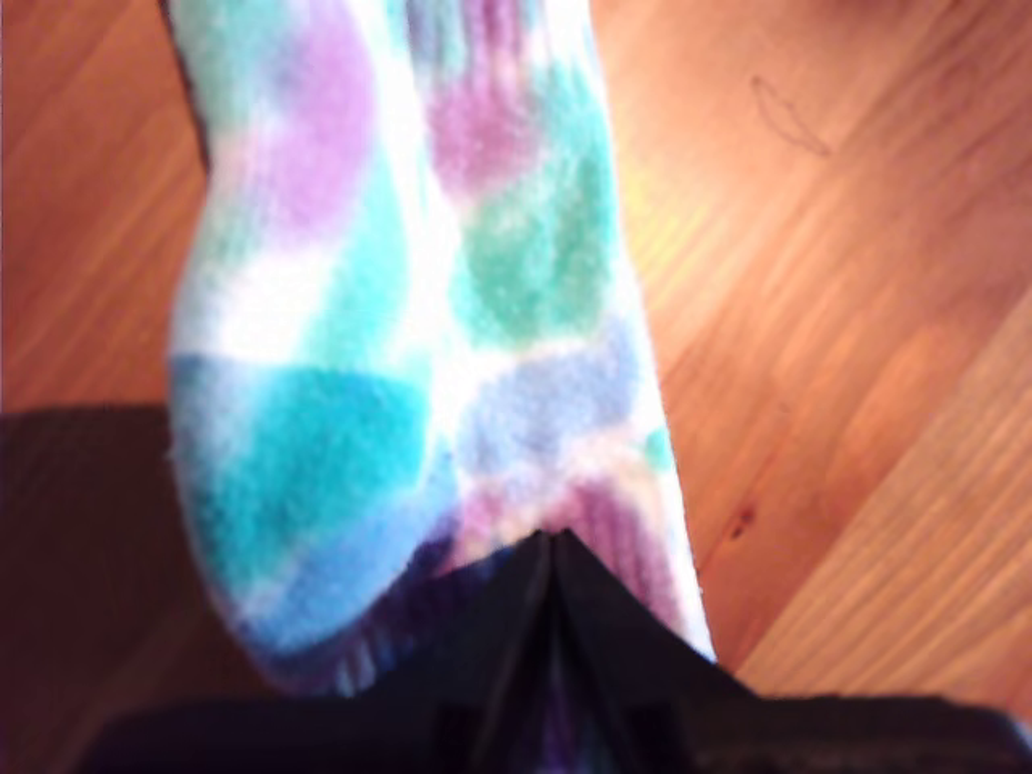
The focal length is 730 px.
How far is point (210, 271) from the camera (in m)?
0.123
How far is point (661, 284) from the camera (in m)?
0.123
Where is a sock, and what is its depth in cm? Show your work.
Location: (413, 371)
Endpoints: (171, 357), (641, 309)
Size in pixels = sqrt((641 - 171)^2 + (357 - 309)^2) = 472 px
Actual size ≈ 7.8 cm
Depth = focal length * actual size / size in pixels = 730 * 7.8 / 472 = 12.1 cm
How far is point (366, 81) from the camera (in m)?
0.121
